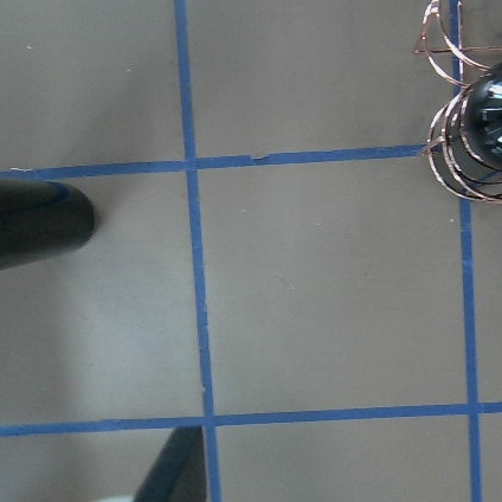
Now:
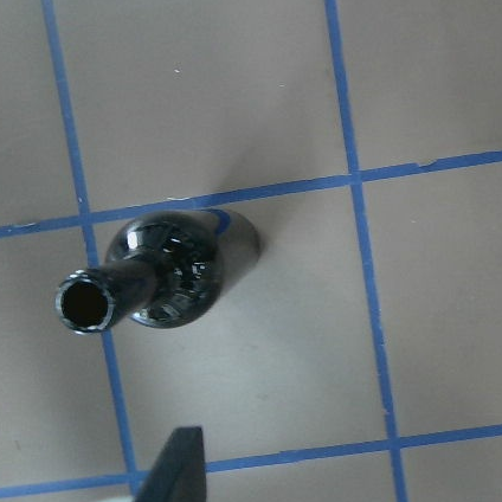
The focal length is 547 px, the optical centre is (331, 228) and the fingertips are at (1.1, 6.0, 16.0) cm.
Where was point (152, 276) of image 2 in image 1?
out of view
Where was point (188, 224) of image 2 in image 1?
out of view
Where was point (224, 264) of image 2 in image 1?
[9, 229]
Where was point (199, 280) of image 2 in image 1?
out of view
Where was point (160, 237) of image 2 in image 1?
out of view
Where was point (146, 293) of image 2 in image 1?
out of view
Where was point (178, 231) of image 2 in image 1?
out of view
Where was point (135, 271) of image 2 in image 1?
out of view
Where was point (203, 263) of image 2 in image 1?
out of view
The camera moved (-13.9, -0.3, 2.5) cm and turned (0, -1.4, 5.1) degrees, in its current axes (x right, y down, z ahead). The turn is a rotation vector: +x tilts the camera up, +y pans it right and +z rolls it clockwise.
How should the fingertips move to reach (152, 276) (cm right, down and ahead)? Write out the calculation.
Same point in image 1: out of view, so can't triangulate
Depth by eye ≈ 28.5 cm
Right of the camera = (x - centre x) · depth / focal length = (152 - 331) · 28.5 / 547 = -9.3 cm
Down from the camera = (y - centre y) · depth / focal length = (276 - 228) · 28.5 / 547 = 2.5 cm
Offset = (right, down, depth) - fingertips = (-9.3, 2.5, 28.5) - (1.1, 6.0, 16.0) = (-10.4, -3.5, 12.5) cm
Between the fingers? no
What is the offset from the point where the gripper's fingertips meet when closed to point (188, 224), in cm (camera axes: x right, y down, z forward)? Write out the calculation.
Same point in image 1: out of view, so can't triangulate
Depth by eye ≈ 33.5 cm
Right of the camera = (x - centre x) · depth / focal length = (188 - 331) · 33.5 / 547 = -8.8 cm
Down from the camera = (y - centre y) · depth / focal length = (224 - 228) · 33.5 / 547 = -0.2 cm
Offset = (right, down, depth) - fingertips = (-8.8, -0.2, 33.5) - (1.1, 6.0, 16.0) = (-9.9, -6.2, 17.5) cm
Between the fingers? no
